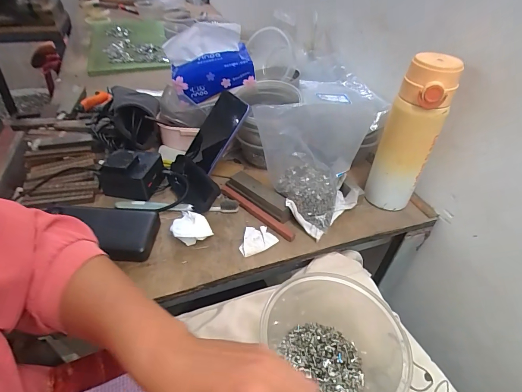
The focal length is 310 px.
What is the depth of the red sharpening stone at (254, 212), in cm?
46.9
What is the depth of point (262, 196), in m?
0.464
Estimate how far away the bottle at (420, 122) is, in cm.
43.8
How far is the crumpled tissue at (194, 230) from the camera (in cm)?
44.0
